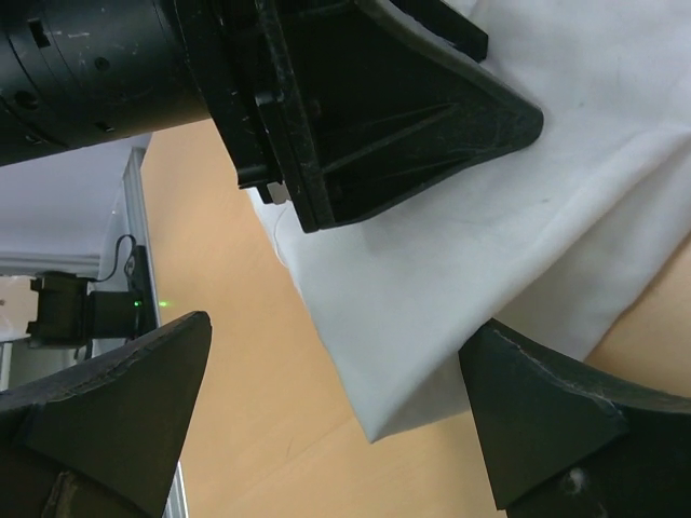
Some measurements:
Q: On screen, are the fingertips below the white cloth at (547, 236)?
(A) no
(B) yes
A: B
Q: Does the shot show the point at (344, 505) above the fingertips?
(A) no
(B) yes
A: A
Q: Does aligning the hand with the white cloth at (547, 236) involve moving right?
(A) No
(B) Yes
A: B
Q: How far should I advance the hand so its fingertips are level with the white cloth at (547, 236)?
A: 0.4 in
